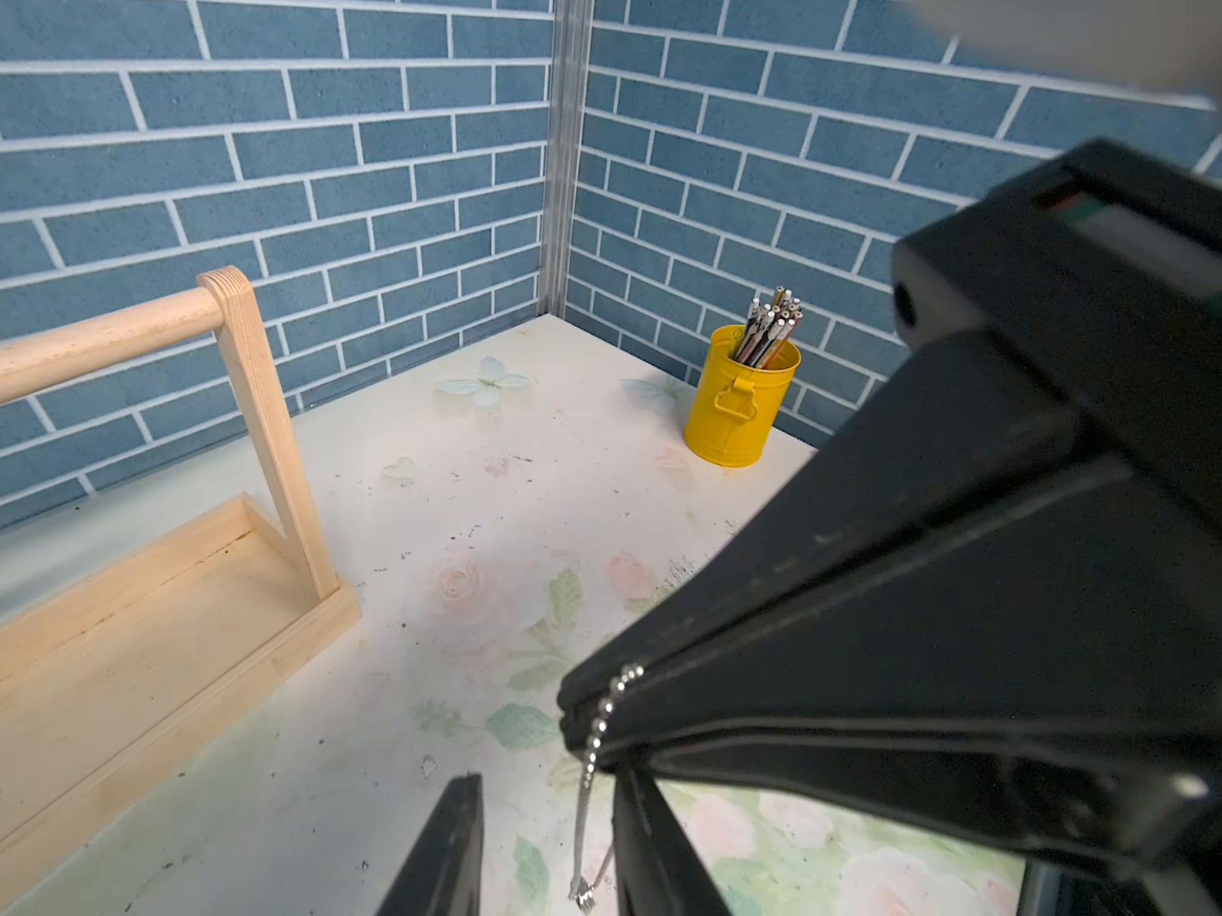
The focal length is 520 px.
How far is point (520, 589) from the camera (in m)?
0.438
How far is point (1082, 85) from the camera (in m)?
0.390
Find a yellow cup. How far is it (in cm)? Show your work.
Position in the image: (741, 394)
Opposite edges: (698, 384), (777, 412)
Size in the image = sqrt((777 - 698)^2 + (412 - 384)^2) = 84 px
Real size: about 8.5 cm
Distance = focal length * real size / size in the image = 520 * 8.5 / 84 = 52.6 cm
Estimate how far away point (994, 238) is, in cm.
6.9
